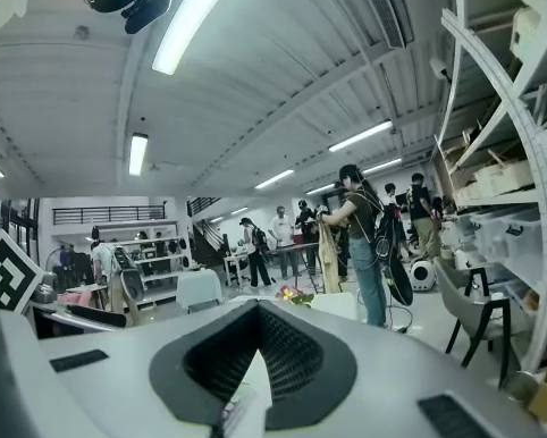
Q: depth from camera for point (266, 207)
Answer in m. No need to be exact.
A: 5.1
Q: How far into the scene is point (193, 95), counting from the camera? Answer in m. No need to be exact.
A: 1.7
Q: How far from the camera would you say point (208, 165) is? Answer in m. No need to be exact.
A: 3.7
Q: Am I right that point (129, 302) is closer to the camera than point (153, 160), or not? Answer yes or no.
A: Yes
